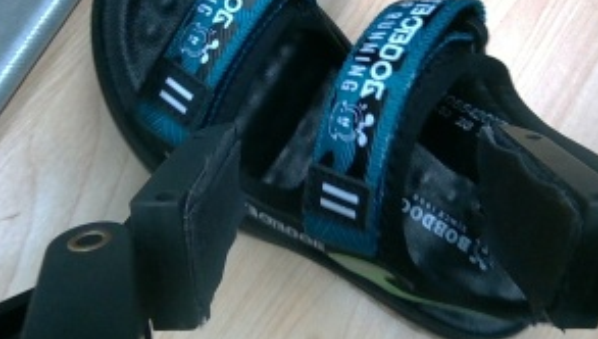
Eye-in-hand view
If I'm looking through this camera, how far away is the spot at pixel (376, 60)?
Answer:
107 mm
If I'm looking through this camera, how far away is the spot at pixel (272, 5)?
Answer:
123 mm
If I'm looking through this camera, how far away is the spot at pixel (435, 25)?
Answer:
109 mm
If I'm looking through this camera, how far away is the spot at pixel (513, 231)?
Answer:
90 mm
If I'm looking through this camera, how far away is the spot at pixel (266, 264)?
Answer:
175 mm
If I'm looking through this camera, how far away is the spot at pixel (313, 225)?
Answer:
113 mm
